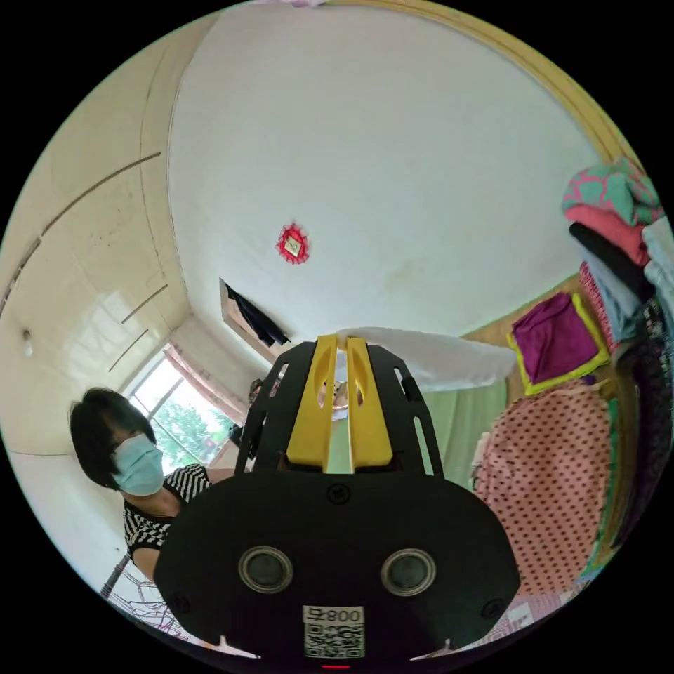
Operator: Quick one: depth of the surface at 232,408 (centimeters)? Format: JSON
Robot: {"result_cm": 329}
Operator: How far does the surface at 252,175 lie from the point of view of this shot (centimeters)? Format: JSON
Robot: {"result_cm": 87}
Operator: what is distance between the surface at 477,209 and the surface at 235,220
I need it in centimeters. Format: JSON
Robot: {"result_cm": 155}
